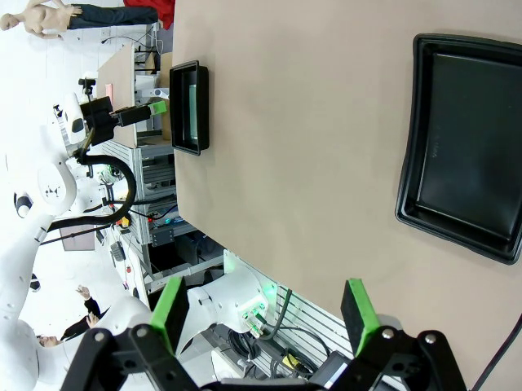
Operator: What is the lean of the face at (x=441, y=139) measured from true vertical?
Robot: around 89°
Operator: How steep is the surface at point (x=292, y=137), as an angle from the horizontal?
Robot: around 0°
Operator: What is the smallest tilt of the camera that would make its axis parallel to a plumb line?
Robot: around 51°
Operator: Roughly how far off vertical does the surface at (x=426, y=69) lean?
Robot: around 10°
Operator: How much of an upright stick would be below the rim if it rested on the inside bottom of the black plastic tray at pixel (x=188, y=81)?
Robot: around 0.03 m
